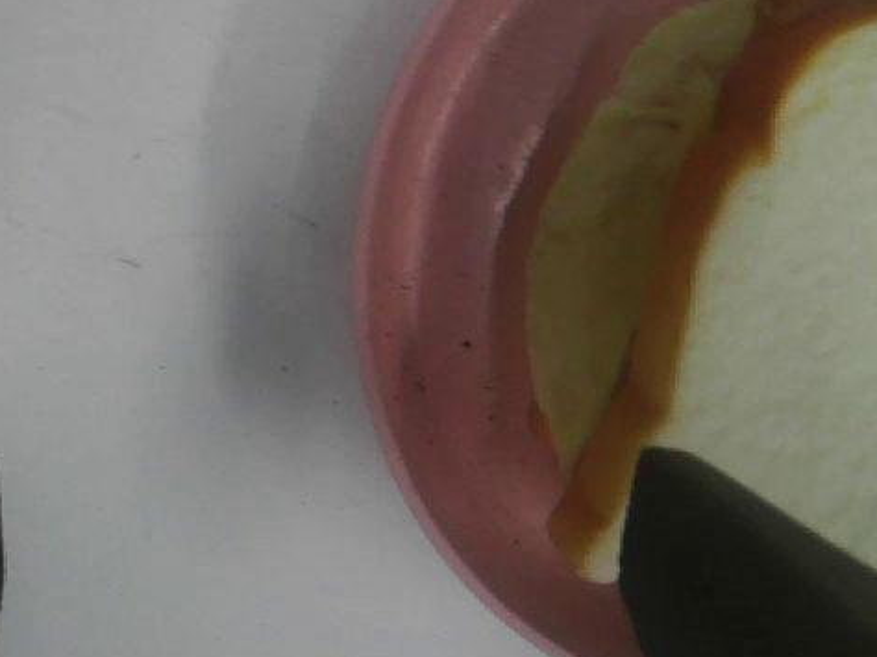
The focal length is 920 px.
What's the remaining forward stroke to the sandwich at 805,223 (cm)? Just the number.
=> 7.7
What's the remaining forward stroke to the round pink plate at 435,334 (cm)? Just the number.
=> 10.9
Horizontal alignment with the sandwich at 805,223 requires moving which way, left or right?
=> right
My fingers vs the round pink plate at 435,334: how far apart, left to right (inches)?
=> right 1.3
